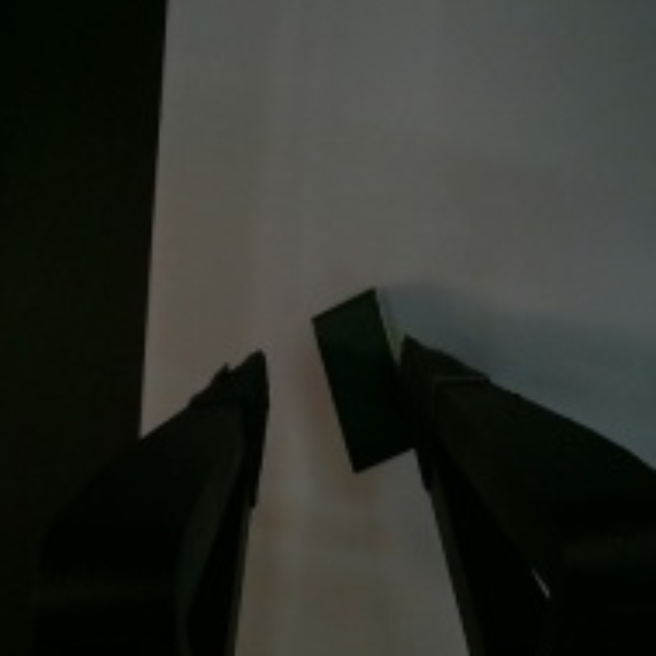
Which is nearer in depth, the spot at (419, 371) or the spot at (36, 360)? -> The spot at (419, 371)
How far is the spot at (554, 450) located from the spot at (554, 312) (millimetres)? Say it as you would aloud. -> Ninety-eight millimetres
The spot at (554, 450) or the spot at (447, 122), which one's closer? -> The spot at (554, 450)
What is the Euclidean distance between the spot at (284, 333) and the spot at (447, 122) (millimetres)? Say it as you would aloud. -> Seventy-seven millimetres
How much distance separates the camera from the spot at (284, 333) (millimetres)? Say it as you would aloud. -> One hundred ninety-one millimetres
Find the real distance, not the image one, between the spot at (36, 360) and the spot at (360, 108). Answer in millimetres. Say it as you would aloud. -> One hundred forty-three millimetres
